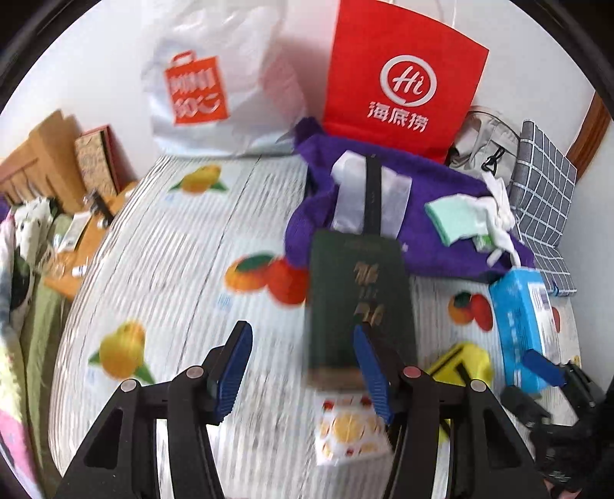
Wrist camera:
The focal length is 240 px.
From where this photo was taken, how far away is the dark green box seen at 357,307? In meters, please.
0.156 m

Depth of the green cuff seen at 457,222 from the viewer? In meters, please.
0.269 m

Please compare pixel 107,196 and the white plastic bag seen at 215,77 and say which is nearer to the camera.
the white plastic bag seen at 215,77

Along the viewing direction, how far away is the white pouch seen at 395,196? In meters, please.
0.268 m

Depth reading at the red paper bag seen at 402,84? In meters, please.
0.240 m

